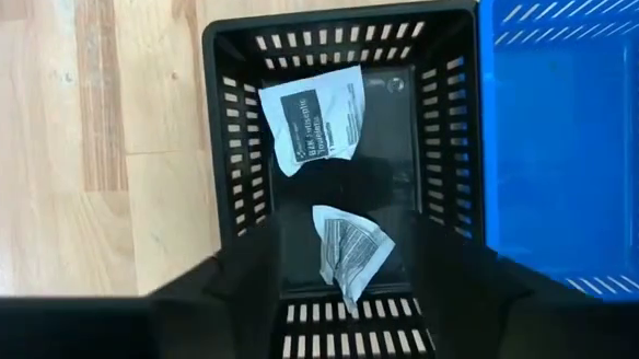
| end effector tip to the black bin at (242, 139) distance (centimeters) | 7.7 |
